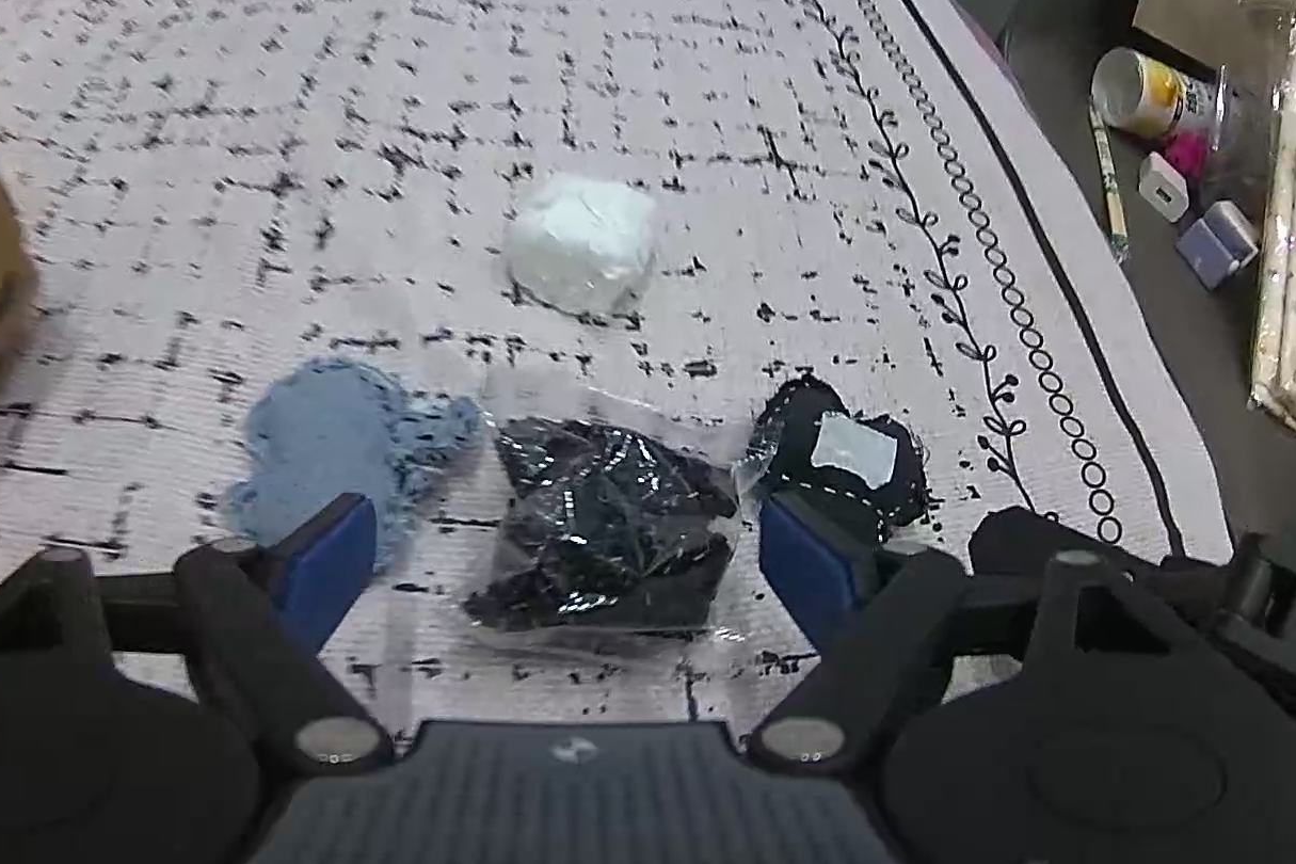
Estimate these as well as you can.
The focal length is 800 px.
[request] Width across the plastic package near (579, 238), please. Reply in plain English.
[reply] To grasp the plastic package near (579, 238), the gripper must open about 4.6 cm.
